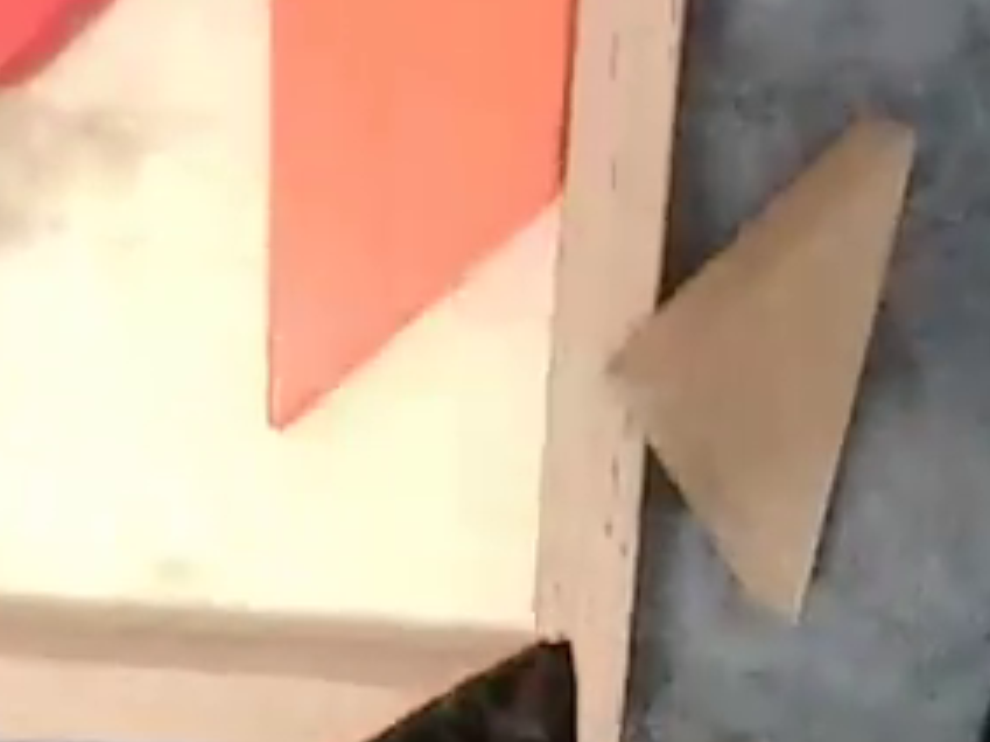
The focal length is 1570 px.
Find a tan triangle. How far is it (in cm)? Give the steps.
Pixel: (774, 355)
Edge pixels: (647, 320), (860, 374)
Span in the image = √((860 − 647)² + (374 − 320)²) = 220 px
Real span ≈ 2.1 cm
Distance = focal length × real span ÷ span in the image = 1570 × 2.1 ÷ 220 = 15.0 cm
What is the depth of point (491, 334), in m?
0.15
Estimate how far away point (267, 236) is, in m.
0.14
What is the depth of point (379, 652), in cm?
15.4
